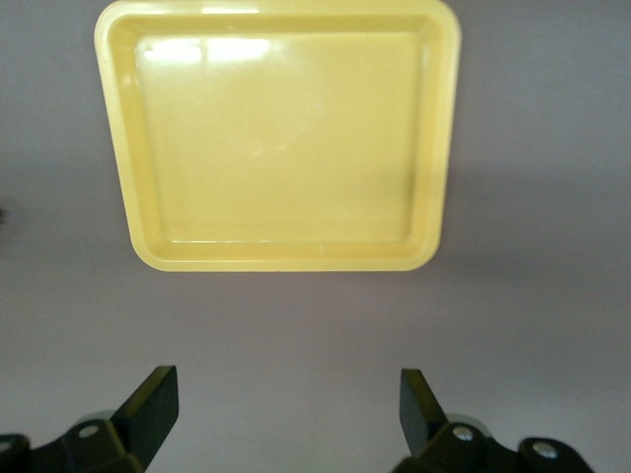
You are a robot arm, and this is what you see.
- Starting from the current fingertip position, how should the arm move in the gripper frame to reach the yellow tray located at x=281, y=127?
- left: 2.5 cm, up: 14.7 cm, forward: 25.4 cm
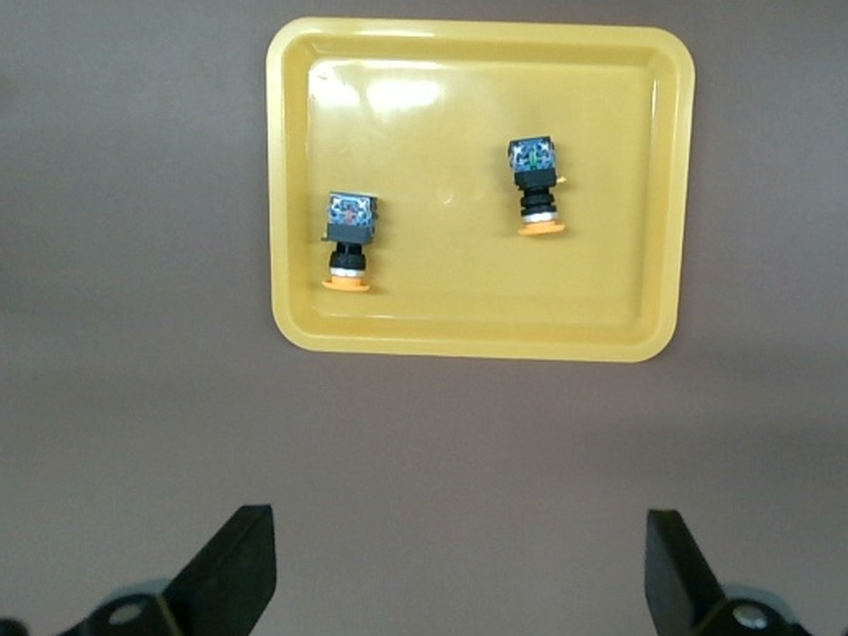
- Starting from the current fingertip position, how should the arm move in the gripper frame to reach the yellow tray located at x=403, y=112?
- left: 7.3 cm, up: 16.5 cm, forward: 38.5 cm
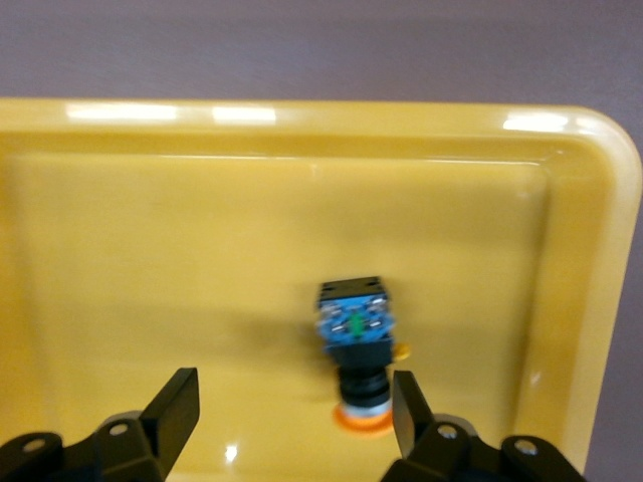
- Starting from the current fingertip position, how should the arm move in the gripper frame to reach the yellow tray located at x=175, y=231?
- left: 6.8 cm, up: 6.0 cm, forward: 5.2 cm
